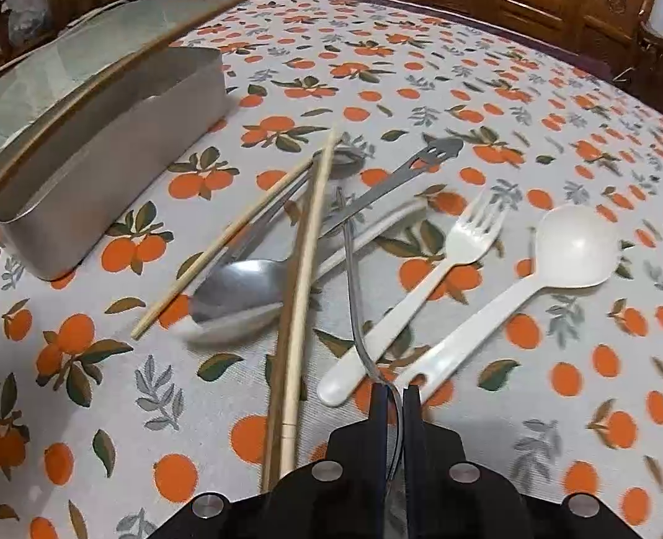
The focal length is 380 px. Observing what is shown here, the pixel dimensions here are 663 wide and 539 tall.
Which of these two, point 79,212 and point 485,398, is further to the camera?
point 79,212

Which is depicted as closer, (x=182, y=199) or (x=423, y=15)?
(x=182, y=199)

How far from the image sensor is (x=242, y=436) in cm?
14.7

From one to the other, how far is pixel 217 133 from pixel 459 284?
0.21 m

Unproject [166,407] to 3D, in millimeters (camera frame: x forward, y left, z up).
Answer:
(153, 77, -59)

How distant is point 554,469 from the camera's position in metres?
0.13

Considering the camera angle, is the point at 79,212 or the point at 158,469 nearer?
the point at 158,469

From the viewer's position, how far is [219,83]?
0.27 meters

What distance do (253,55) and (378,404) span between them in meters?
0.41

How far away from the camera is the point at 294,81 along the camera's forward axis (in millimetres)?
335

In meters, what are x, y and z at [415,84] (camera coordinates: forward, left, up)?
(0.339, -0.076, 0.184)

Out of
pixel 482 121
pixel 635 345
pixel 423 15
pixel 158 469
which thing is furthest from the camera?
pixel 423 15

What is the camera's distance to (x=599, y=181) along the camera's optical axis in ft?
0.86

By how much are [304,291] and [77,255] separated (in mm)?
151

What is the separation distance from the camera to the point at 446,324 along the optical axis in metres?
0.18

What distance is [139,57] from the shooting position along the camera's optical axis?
0.10 metres

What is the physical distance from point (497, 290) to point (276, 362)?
0.397ft

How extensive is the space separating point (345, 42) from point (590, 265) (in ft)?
1.24

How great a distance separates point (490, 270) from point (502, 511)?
0.16 metres

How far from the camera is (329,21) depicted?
0.47 m

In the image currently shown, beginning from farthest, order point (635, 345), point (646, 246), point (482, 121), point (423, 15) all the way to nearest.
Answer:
1. point (423, 15)
2. point (482, 121)
3. point (646, 246)
4. point (635, 345)

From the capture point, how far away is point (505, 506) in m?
0.06

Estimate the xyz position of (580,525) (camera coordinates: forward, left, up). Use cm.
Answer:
(4.8, -4.5, -4.8)
